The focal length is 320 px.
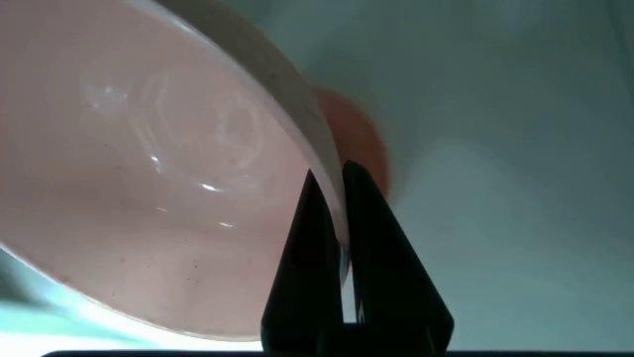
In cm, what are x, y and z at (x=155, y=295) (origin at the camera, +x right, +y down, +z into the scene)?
(-7.2, 5.3, 14.8)

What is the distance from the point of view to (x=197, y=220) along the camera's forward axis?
0.158 meters

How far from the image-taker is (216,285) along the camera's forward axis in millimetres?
148

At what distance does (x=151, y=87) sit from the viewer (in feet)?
0.431

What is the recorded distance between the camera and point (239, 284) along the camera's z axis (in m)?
0.145

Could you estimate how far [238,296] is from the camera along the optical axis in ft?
0.468

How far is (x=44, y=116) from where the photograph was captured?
130mm

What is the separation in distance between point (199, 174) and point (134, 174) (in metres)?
0.031

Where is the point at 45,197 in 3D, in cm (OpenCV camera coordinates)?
(-11.5, 0.8, 13.9)

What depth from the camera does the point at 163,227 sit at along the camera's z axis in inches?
6.22

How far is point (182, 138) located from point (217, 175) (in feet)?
0.073

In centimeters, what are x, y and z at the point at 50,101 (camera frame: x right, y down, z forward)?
(-10.5, -3.1, 12.8)

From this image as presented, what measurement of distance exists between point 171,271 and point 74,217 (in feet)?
0.159

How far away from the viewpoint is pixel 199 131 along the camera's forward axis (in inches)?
5.57

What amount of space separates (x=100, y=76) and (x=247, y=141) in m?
0.062

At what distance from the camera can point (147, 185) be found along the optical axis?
0.156 meters

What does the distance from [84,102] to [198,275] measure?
89 millimetres

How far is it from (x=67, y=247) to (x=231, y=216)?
0.071m
